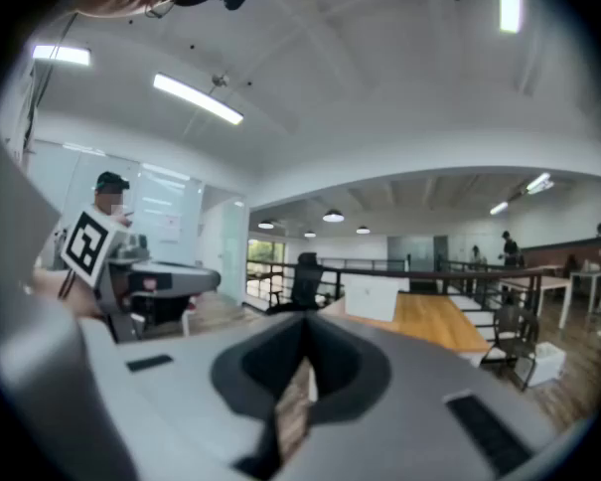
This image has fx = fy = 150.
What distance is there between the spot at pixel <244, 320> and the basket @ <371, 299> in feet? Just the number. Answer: 7.4
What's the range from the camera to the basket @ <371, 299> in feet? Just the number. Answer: 2.8
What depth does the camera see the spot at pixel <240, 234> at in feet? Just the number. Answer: 10.1
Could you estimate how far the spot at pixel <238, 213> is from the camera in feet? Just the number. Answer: 10.5
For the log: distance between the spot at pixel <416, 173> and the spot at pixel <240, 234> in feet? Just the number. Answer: 10.6
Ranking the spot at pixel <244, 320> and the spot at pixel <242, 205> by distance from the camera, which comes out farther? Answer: spot at pixel <242, 205>
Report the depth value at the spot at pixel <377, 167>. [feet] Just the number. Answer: 5.6
